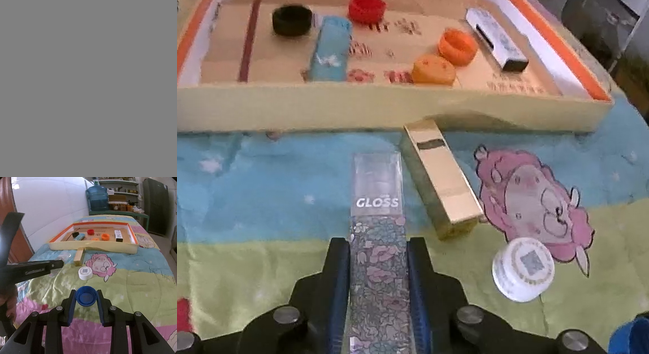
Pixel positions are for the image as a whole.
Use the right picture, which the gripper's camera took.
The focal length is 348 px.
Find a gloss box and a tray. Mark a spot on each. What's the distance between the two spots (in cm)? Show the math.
Gloss box: at (379, 255), depth: about 11.5 cm
Tray: at (384, 111), depth: about 18.3 cm
Difference in the image plane: about 5.8 cm
Depth difference = 18.3 - 11.5 = 6.8 cm
Total distance = sqrt(difference in the image plane^2 + depth difference^2) = sqrt(5.8^2 + 6.8^2) = 8.9 cm
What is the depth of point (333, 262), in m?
0.103
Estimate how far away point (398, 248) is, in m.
0.116
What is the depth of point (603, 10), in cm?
122.8
